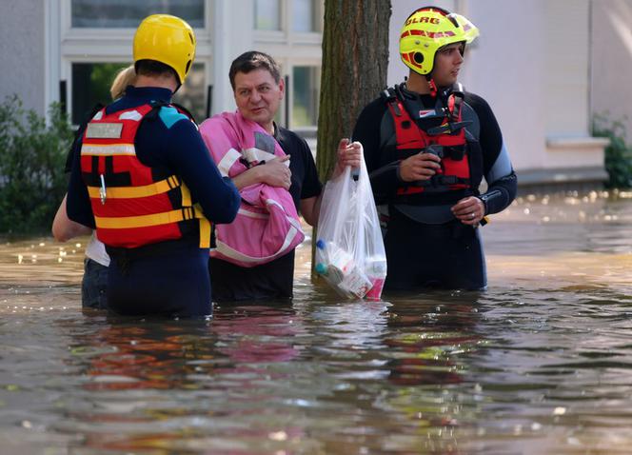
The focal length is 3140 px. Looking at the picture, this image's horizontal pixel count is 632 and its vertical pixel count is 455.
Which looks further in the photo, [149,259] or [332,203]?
[332,203]

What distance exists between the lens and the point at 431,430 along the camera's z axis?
10930 mm

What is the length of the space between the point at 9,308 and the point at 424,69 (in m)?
2.79

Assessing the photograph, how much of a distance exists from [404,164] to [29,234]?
11748mm

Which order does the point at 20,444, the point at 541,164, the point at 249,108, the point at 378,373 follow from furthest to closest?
the point at 541,164
the point at 249,108
the point at 378,373
the point at 20,444

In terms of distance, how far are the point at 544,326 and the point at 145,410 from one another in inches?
196

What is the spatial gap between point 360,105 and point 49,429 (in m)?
10.3

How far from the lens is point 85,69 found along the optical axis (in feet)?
104

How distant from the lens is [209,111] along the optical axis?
106 ft

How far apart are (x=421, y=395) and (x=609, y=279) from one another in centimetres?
916

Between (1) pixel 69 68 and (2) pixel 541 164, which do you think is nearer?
(1) pixel 69 68

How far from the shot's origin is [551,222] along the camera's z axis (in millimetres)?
32531

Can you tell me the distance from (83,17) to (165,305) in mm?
17299

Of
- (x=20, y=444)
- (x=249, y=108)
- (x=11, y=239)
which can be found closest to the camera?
(x=20, y=444)

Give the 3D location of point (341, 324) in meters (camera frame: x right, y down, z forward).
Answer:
(0.13, 0.49, 16.03)

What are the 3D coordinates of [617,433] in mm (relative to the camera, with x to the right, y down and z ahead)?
(1050, 718, 10937)

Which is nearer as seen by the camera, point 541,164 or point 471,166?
point 471,166

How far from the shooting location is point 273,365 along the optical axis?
13.4 m

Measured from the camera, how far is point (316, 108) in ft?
116

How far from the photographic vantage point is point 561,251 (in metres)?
25.7

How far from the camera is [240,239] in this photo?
15859mm

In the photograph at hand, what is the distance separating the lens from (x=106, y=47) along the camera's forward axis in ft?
103

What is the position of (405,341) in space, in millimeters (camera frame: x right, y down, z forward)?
(426, 539, 14875)
